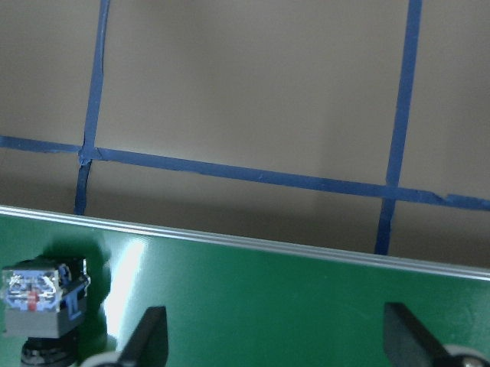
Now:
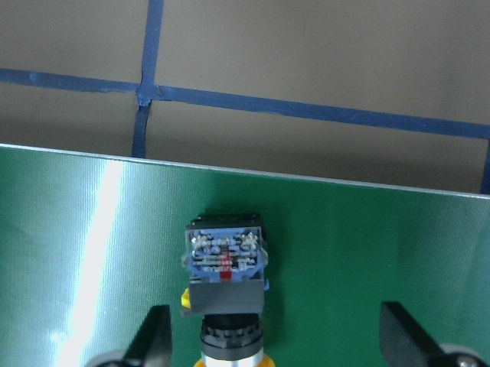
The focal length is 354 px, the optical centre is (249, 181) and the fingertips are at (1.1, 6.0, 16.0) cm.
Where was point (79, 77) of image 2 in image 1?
[34, 140]
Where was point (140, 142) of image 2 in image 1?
[82, 195]
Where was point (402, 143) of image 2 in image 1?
[302, 199]
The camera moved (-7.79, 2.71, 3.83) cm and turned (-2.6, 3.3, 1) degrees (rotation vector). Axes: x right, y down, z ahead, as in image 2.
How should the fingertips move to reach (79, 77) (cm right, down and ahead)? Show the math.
Same point in image 1: (34, 140)
Lens distortion: small
Corrected for the turn = (34, 140) rotated by (2.6, -3.3, -1) degrees = (3, 126)
Shift in x = 3 - 79 = -76 px
Pixels from centre = 3 - 249 = -246 px
Depth = (focal length * move right - pixels from centre * move ahead) / shift = (354 * (-7.79) - (-246) * 3.83) / (-76) = (-2757.66 - (-942.18)) / (-76) = -1815.48 / (-76) = 23.9 cm
Right of the camera = (x - centre x) * depth / focal length = (79 - 249) * 23.9 / 354 = -11.5 cm
Down from the camera = (y - centre y) * depth / focal length = (77 - 181) * 23.9 / 354 = -7.0 cm
From the fingertips = (right, down, depth) - fingertips = (-11.5, -7.0, 23.9) - (1.1, 6.0, 16.0) = (-12.6, -13.0, 7.9) cm
Between the fingers? no
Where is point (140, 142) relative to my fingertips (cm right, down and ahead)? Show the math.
Same point in image 1: (82, 195)
Lens distortion: small
Corrected for the turn = (82, 195) rotated by (2.6, -3.3, -1) degrees = (57, 182)
Shift in x = 57 - 140 = -83 px
Pixels from centre = 57 - 249 = -192 px
Depth = (focal length * move right - pixels from centre * move ahead) / shift = (354 * (-7.79) - (-192) * 3.83) / (-83) = (-2757.66 - (-735.36)) / (-83) = -2022.3 / (-83) = 24.4 cm
Right of the camera = (x - centre x) * depth / focal length = (140 - 249) * 24.4 / 354 = -7.5 cm
Down from the camera = (y - centre y) * depth / focal length = (142 - 181) * 24.4 / 354 = -2.7 cm
From the fingertips = (right, down, depth) - fingertips = (-7.5, -2.7, 24.4) - (1.1, 6.0, 16.0) = (-8.6, -8.7, 8.4) cm
Between the fingers? no
